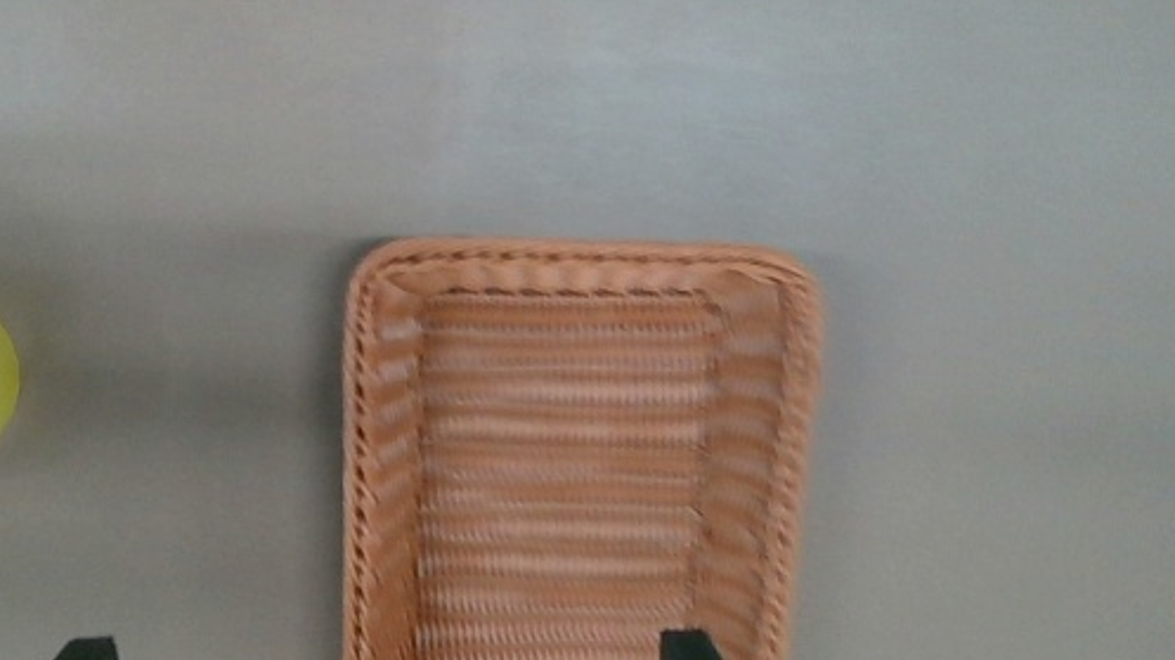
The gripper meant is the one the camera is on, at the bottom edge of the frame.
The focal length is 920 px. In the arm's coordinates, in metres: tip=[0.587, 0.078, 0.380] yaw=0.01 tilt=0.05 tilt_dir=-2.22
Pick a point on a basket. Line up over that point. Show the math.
Basket: at (580, 412)
Where the gripper would land: (448, 316)
Gap right in the image ≈ 0.076 m
Gap up in the image ≈ -0.059 m
Image right, in the arm's axes = (cos(yaw), sin(yaw)) = (cos(0.01), sin(0.01)) = (1.000, 0.010)
Image up, in the arm's axes = (-sin(yaw), cos(yaw)) = (-0.010, 1.000)
Move = gap right × image right + gap up × image up = 0.076 × (1.000, 0.010) + (-0.059) × (-0.010, 1.000) = (0.077, -0.058) m
New position = tip + move = (0.587, 0.078) + (0.077, -0.058) = (0.664, 0.020) m
Length of the move = √(0.077² + (-0.058)²) = 0.096 m
Lined up to begin with (within 0.02 m)? 0.096 ≥ 0.02, so no
